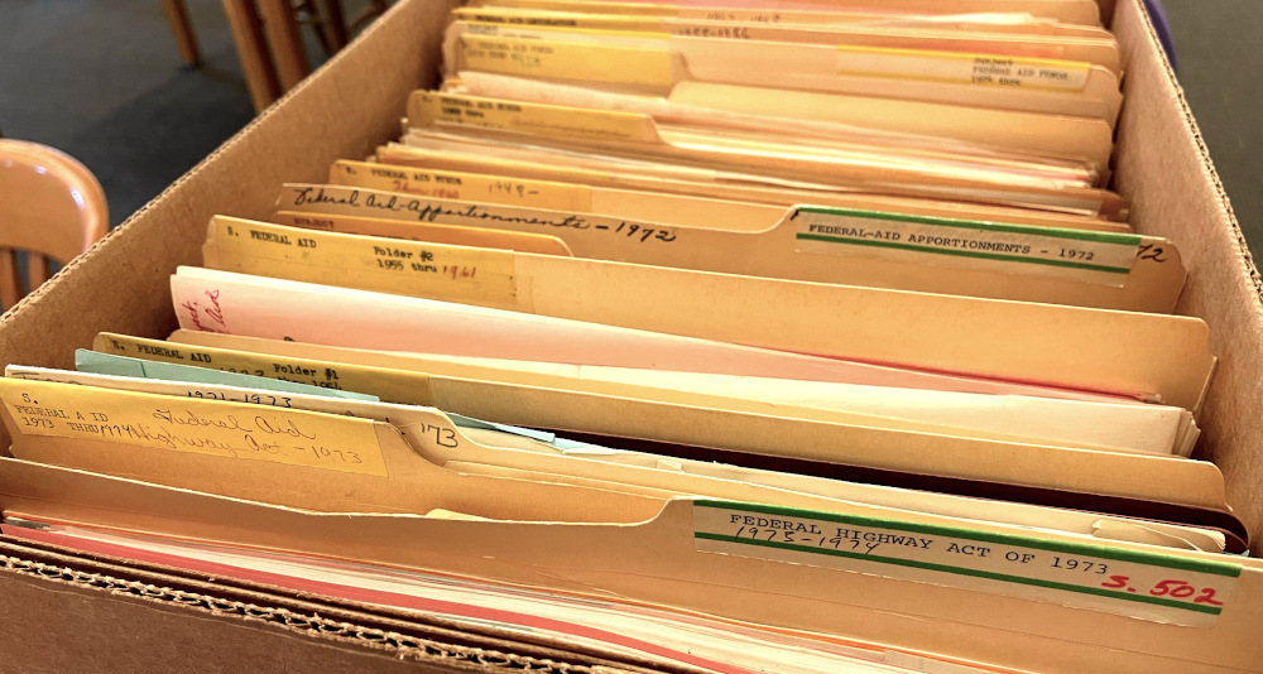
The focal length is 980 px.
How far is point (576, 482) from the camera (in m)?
0.230
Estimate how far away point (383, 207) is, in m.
0.320
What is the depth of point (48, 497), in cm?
24.7
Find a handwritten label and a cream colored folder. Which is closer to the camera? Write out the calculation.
Handwritten label: pixel (974, 562), depth ≈ 20.4 cm
Cream colored folder: pixel (701, 417), depth ≈ 24.0 cm
Depths: 20.4 < 24.0
Closer: handwritten label
